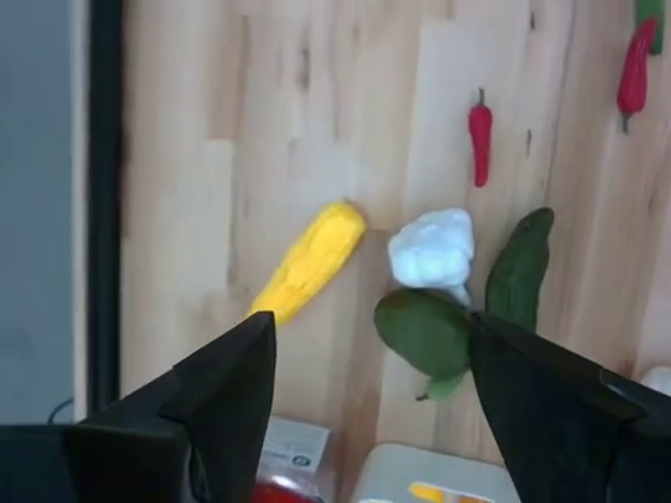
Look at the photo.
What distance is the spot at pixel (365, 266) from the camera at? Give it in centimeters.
34.1 centimeters
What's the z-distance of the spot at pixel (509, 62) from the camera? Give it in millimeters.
306 millimeters
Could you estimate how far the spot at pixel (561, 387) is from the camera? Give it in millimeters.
70 millimeters
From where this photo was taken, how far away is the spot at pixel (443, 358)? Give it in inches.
11.7 inches
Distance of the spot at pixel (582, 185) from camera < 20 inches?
yes
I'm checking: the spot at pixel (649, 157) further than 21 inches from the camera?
no
